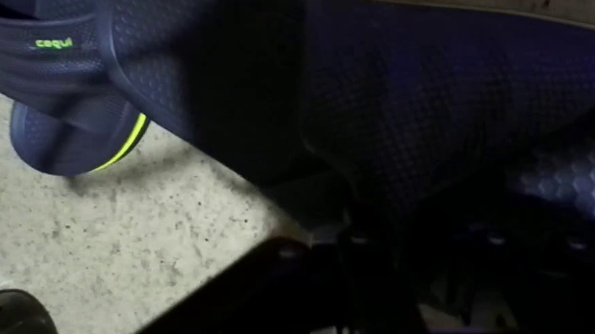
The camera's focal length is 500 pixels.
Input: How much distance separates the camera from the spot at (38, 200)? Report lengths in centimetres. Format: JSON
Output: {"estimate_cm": 43.5}
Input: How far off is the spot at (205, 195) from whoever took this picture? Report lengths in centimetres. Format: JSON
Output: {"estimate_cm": 35.0}
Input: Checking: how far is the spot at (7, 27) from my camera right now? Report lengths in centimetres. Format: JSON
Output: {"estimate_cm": 27.7}
